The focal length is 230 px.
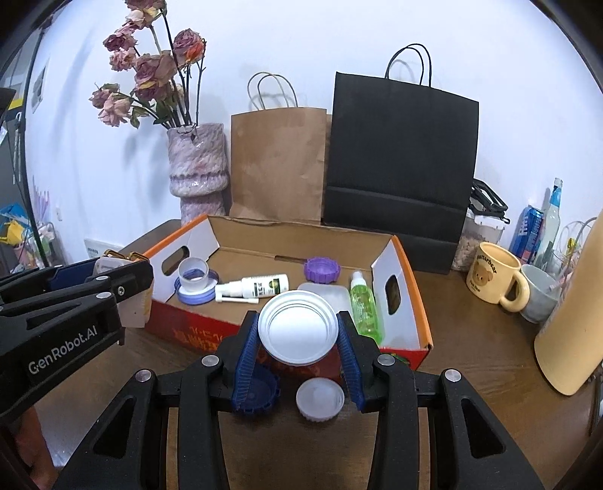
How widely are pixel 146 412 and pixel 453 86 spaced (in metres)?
0.586

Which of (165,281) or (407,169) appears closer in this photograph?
(165,281)

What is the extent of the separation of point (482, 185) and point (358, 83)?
12.47 inches

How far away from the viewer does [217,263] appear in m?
0.372

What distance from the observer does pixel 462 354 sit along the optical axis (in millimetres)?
210

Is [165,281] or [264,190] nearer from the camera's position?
[165,281]

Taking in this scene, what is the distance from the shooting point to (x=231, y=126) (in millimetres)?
416

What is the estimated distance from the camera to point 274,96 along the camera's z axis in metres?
0.397

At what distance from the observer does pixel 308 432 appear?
15.0cm

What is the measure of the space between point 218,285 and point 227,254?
0.124 meters

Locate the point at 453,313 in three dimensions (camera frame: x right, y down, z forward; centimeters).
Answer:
(22.6, 8.5, 27.6)

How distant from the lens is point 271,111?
371mm

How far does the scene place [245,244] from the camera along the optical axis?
1.310 ft

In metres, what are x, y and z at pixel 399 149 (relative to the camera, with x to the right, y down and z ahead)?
(0.157, -0.165, 0.308)

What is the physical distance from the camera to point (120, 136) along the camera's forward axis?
50.5cm

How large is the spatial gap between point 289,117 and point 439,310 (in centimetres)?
40.6

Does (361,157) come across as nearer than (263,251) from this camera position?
Yes

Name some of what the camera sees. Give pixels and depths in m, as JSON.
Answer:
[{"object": "white spray bottle", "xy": [260, 286], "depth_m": 0.286}, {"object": "blue cap", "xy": [260, 392], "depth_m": 0.169}, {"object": "green bottle", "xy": [363, 305], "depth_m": 0.248}, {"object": "round white lid", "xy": [297, 332], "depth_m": 0.112}, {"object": "red cardboard box", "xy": [405, 264], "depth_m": 0.258}, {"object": "purple cap", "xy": [322, 270], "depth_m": 0.331}]
